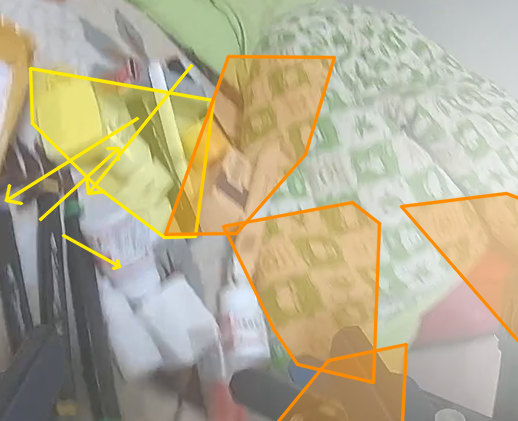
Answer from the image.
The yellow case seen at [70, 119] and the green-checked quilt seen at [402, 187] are 289 millimetres apart.
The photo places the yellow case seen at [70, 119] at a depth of 283 millimetres.
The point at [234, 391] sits 189 millimetres from the camera.
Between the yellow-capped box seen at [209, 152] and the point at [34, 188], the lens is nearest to the point at [34, 188].
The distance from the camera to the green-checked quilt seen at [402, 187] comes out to 393 millimetres.
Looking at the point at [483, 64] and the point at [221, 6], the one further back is the point at [483, 64].
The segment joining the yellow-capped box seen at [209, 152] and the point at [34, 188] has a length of 166 millimetres.
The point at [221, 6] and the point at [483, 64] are 590 millimetres apart.
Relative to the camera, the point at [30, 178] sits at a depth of 267 millimetres.
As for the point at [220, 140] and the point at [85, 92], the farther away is the point at [220, 140].
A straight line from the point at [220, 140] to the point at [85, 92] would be 138 millimetres long.
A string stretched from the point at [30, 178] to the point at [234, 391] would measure 193 millimetres.
